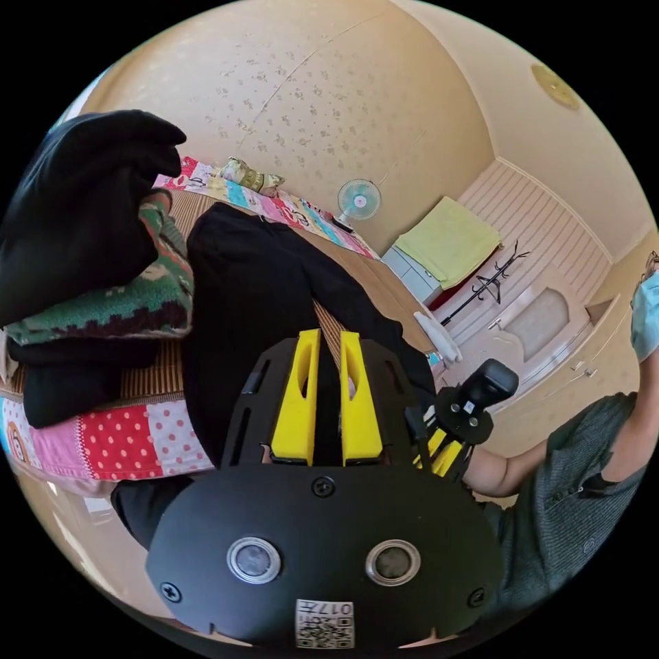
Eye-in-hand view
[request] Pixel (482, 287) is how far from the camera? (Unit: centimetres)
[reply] 231.5 cm.
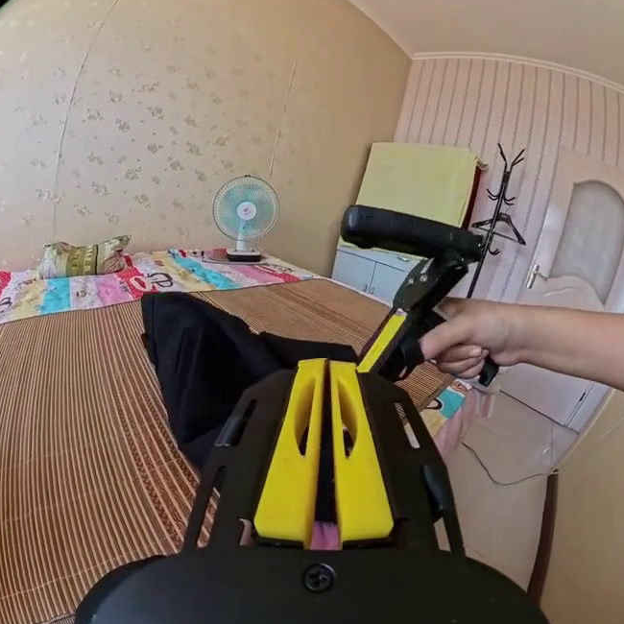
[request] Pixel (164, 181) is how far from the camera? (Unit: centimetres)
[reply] 171.6 cm.
